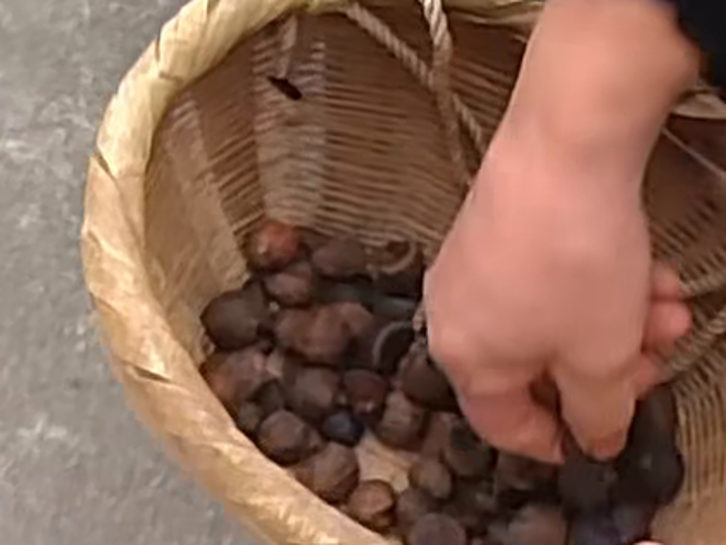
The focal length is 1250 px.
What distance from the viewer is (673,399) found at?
490 mm

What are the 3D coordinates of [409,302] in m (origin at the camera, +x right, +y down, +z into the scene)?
(0.019, 0.012, 0.518)

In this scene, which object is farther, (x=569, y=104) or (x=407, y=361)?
(x=407, y=361)

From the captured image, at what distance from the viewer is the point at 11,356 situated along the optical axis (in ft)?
2.398

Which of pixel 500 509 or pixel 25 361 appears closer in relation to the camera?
pixel 500 509

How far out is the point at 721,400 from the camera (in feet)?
1.533

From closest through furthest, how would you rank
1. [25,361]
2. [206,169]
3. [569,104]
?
[569,104] → [206,169] → [25,361]

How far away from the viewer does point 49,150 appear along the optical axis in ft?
2.480

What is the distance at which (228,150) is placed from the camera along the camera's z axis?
0.471 metres

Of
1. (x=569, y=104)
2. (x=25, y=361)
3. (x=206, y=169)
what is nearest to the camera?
(x=569, y=104)

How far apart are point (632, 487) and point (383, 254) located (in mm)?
136

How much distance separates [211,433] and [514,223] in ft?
0.329

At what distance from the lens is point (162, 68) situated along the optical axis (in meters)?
0.373

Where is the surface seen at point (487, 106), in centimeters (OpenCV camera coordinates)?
(4.7, -6.3, 46.8)

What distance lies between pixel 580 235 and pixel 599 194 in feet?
0.043

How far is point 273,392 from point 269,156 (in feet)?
0.318

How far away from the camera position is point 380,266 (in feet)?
1.674

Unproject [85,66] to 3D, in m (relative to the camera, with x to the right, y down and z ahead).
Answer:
(-0.168, -0.125, 0.762)

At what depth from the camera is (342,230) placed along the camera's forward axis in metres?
0.526

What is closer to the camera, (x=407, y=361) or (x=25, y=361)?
(x=407, y=361)

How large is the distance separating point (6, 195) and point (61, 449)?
155mm

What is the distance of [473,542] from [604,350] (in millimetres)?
148

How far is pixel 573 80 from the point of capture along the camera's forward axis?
326mm
